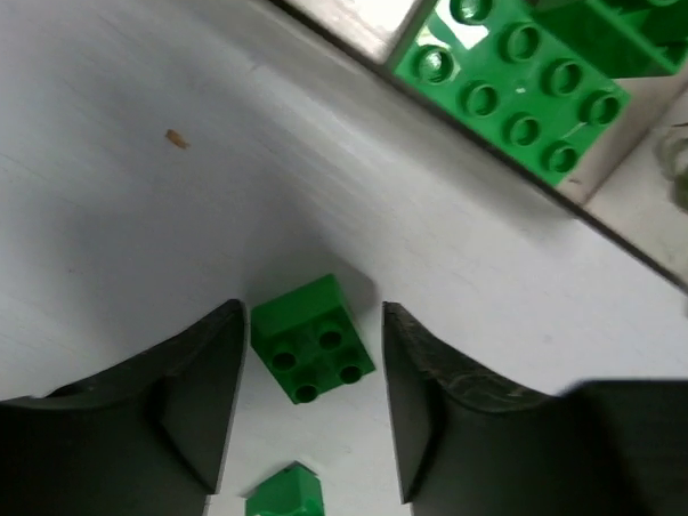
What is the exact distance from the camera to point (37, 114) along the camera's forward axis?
0.114 m

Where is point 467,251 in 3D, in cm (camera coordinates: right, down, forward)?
(4.3, -0.2, 15.8)

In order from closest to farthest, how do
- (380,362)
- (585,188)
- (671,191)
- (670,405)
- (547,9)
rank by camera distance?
(670,405) < (547,9) < (671,191) < (585,188) < (380,362)

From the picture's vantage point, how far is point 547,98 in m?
0.123

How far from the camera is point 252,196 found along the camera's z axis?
135mm

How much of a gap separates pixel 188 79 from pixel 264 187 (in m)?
0.036

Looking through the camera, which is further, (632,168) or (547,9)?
(632,168)

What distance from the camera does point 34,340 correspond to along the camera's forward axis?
5.73 inches

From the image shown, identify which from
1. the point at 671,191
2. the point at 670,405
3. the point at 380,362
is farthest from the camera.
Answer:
the point at 380,362

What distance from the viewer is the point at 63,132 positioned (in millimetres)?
117

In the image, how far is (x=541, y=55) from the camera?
0.116m

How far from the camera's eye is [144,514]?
74 millimetres

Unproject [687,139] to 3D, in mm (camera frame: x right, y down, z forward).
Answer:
(96, -33, 128)

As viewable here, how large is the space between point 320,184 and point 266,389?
8.5 centimetres

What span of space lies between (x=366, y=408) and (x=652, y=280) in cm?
12.5

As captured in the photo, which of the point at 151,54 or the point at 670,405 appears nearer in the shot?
the point at 670,405

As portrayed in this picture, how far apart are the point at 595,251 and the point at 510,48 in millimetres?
91

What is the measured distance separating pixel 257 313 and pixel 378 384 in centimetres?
6.4

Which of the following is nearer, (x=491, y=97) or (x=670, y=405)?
(x=670, y=405)

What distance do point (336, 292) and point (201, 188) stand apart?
5.2cm

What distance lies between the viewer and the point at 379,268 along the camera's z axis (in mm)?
155

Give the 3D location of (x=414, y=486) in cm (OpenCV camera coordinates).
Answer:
(1.4, 4.6, 9.0)

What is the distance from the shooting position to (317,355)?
5.46 inches
